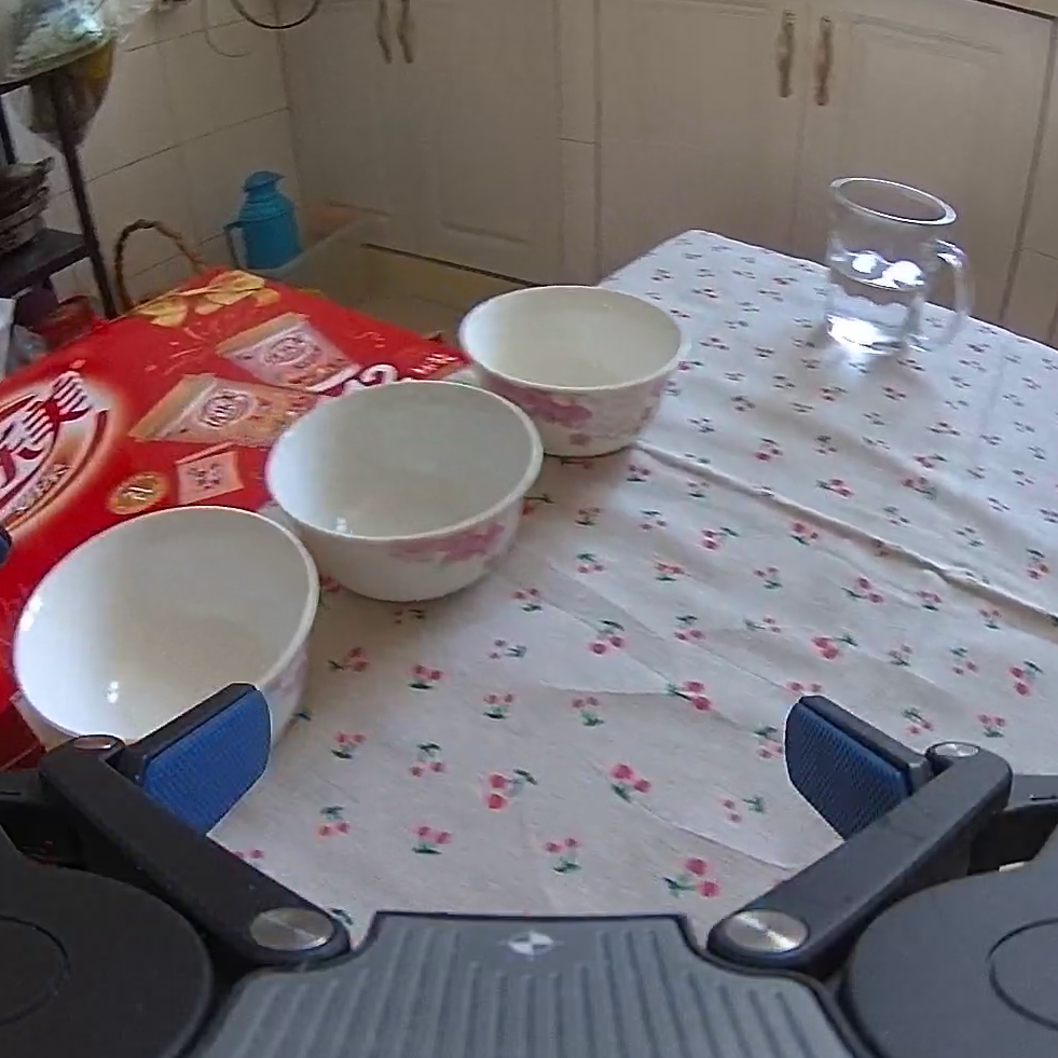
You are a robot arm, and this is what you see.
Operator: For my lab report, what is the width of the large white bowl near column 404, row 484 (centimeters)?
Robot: The large white bowl near column 404, row 484: about 10.2 cm.
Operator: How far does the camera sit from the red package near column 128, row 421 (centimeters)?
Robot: About 49.6 cm.
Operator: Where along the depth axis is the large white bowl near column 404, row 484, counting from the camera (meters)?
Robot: Roughly 0.361 m.
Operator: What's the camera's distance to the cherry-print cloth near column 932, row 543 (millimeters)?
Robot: The depth is 346 mm.
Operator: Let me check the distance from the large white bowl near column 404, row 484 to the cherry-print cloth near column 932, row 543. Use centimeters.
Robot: My estimate is 24.8 cm.
